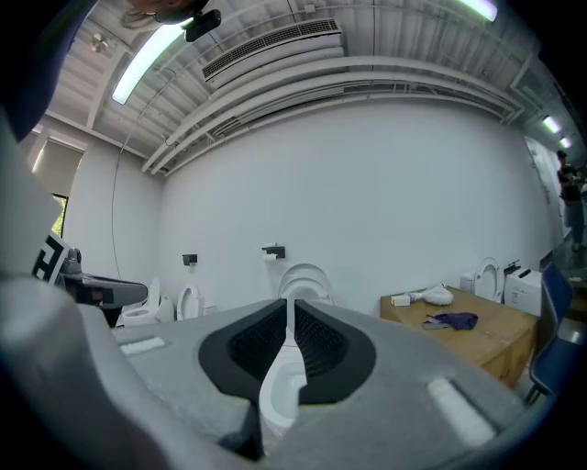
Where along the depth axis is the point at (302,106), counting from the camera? It's roughly 114.4 centimetres from the lens.
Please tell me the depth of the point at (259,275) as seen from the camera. Looks like 117.5 centimetres.
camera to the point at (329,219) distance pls About 105.5 centimetres from the camera.
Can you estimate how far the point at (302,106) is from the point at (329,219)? 122.5 centimetres or so.
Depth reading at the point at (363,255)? The point at (363,255) sits about 95.5 centimetres away.
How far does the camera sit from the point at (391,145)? Somewhere near 95.1 centimetres.
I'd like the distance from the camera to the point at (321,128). The camera is 115.2 centimetres from the point at (321,128).
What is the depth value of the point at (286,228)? The point at (286,228) sits about 114.8 centimetres away.
